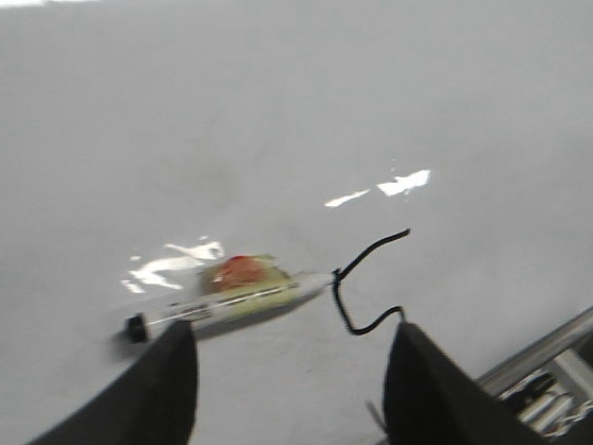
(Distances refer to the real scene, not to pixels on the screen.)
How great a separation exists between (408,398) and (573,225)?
0.433m

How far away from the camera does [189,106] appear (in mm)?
295

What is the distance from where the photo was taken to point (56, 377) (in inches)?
10.28

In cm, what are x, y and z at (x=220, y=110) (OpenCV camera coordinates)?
(-4.4, -6.5, 30.4)

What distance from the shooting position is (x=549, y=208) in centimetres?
46.1

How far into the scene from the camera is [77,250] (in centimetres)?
26.5

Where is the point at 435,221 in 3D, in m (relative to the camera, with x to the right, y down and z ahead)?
(0.104, -0.001, 0.393)

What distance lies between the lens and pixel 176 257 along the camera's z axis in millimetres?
292

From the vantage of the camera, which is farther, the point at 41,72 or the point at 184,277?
the point at 184,277

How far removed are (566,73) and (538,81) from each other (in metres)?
0.043

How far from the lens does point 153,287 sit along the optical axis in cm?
28.5

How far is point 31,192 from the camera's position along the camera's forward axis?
25.5cm

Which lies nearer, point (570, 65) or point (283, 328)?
point (283, 328)

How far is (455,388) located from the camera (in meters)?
0.089

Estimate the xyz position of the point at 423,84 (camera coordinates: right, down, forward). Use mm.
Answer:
(94, -102, 387)

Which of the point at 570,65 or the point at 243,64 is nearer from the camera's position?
the point at 243,64

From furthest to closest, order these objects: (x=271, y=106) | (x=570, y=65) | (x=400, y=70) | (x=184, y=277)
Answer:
(x=570, y=65) → (x=400, y=70) → (x=271, y=106) → (x=184, y=277)

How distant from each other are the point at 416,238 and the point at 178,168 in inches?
7.22

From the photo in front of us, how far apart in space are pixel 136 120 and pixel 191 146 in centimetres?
3.3

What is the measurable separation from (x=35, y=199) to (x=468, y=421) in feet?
0.769

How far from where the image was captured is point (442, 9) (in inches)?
15.55

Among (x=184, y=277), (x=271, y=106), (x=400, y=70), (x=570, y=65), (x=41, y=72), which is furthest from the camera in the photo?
(x=570, y=65)

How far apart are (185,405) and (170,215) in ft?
0.603
